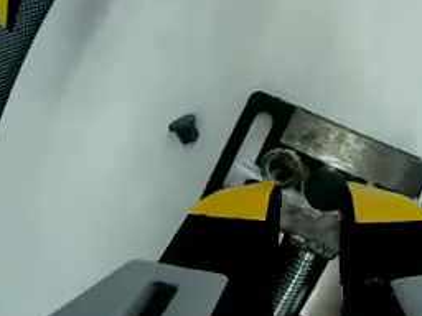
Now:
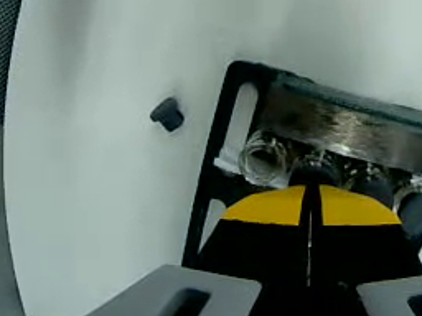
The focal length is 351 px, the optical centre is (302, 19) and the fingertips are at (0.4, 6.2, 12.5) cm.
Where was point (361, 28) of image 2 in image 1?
[367, 76]
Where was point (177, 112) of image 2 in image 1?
[194, 128]
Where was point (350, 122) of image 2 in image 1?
[358, 145]
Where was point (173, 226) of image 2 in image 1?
[167, 237]
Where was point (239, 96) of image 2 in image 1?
[255, 123]
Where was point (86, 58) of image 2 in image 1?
[111, 60]
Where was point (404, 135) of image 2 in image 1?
[403, 163]
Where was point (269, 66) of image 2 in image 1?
[286, 101]
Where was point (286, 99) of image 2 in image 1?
[306, 119]
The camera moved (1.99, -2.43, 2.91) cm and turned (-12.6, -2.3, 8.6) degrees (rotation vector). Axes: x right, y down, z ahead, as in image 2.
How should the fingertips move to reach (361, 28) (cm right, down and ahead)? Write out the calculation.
Match in image 1: (367, 76)
Lens distortion: small
With the camera's turn undone = (367, 76) rotated by (12.6, 2.3, -8.6) degrees = (383, -13)
Disparity in y = -13 - 28 = -41 px
Pixels from centre = -13 - 19 = -32 px
Depth = (focal length * move down - pixels from centre * move ahead) / disparity = (351 * (-2.43) - (-32) * 2.91) / (-41) = (-852.93 - (-93.12)) / (-41) = -759.81 / (-41) = 18.5 cm
Right of the camera = (x - centre x) * depth / focal length = (361 - 302) * 18.5 / 351 = 3.1 cm
Down from the camera = (y - centre y) * depth / focal length = (28 - 19) * 18.5 / 351 = 0.5 cm
Offset = (right, down, depth) - fingertips = (3.1, 0.5, 18.5) - (0.4, 6.2, 12.5) = (2.7, -5.7, 6.0) cm
Between the fingers? no
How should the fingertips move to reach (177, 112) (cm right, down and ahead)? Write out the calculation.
Match in image 1: (194, 128)
Lens distortion: significant, but it mostly cancels in the depth
With the camera's turn undone = (194, 128) rotated by (12.6, 2.3, -8.6) degrees = (225, 60)
Disparity in y = 60 - 112 = -52 px
Pixels from centre = 60 - 19 = 41 px
Depth = (focal length * move down - pixels from centre * move ahead) / disparity = (351 * (-2.43) - 41 * 2.91) / (-52) = (-852.93 - 119.31) / (-52) = -972.24 / (-52) = 18.7 cm
Right of the camera ≈ -7.1 cm
Down from the camera ≈ 5.4 cm
Offset = (right, down, depth) - fingertips = (-7.1, 5.4, 18.7) - (0.4, 6.2, 12.5) = (-7.5, -0.8, 6.2) cm
Between the fingers? no
